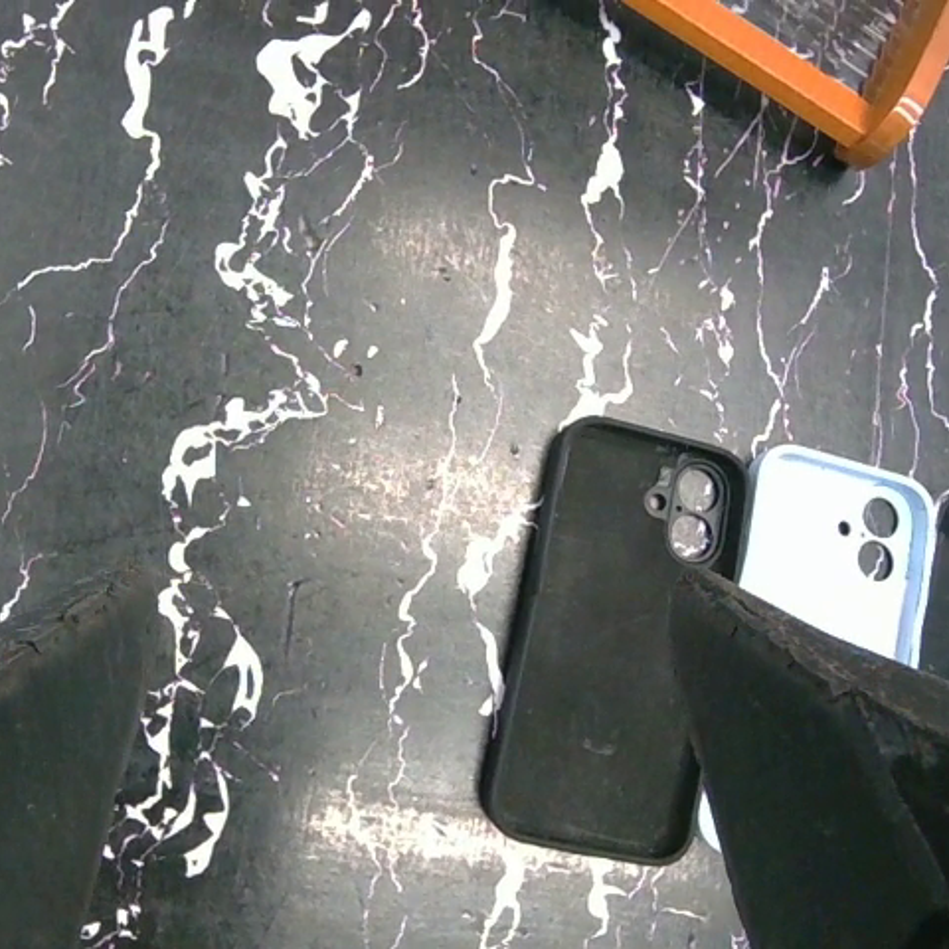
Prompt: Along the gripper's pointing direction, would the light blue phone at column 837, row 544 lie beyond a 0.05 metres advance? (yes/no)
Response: yes

